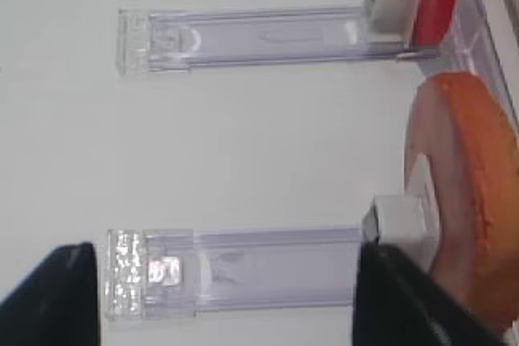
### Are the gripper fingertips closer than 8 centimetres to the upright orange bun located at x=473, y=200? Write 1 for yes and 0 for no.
0

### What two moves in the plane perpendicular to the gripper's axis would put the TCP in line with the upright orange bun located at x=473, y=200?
right by 7.7 centimetres and down by 4.8 centimetres

